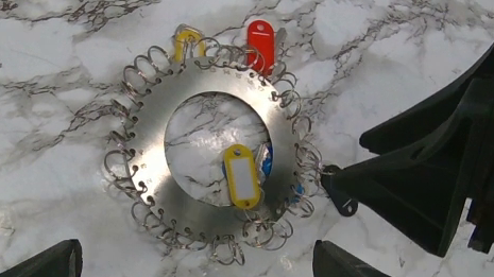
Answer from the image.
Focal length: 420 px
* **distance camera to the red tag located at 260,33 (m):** 0.335
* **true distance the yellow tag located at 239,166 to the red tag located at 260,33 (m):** 0.115
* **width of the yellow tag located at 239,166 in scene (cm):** 2.3
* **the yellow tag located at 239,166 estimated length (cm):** 4.9
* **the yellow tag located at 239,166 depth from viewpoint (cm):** 30.8
